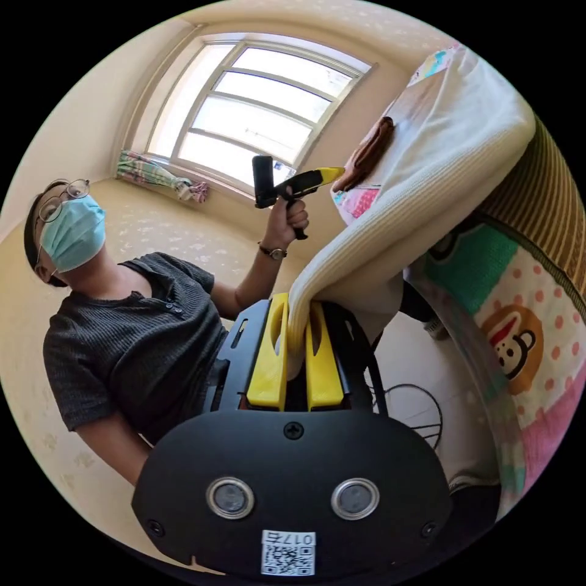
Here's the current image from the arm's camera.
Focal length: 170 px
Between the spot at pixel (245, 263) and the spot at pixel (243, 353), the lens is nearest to the spot at pixel (243, 353).
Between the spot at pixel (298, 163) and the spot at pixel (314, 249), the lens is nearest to the spot at pixel (298, 163).
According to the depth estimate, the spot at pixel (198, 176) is 120 centimeters from the camera.
